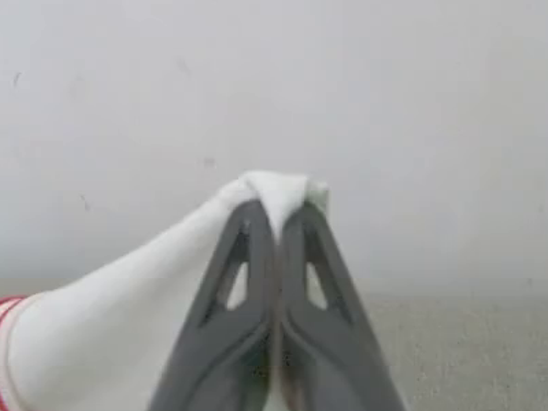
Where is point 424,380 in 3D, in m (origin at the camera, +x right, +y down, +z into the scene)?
(0.084, 0.097, 0.391)

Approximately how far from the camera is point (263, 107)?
495 mm

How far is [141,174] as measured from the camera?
55.3cm

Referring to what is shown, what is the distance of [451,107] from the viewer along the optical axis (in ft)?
1.546

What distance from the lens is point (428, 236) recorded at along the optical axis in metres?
0.542

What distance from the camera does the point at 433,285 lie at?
1.874ft

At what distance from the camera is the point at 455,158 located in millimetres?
495

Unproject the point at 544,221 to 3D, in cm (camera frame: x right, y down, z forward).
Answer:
(20.5, 1.2, 51.7)

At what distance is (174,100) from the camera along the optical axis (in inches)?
19.80

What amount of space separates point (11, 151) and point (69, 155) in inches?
2.03

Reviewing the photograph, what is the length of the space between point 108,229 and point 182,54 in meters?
0.193

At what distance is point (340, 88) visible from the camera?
0.475 m

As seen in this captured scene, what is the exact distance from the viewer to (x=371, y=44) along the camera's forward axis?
451 mm

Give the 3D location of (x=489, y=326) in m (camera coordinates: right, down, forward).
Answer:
(0.132, 0.074, 0.424)

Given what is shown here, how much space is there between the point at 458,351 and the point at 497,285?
0.171 m
